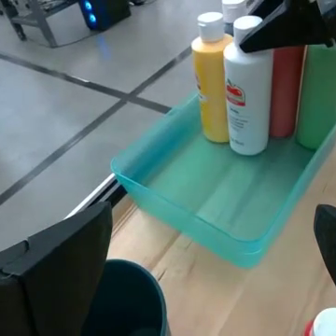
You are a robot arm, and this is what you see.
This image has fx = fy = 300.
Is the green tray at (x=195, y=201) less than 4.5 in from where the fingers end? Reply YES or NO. NO.
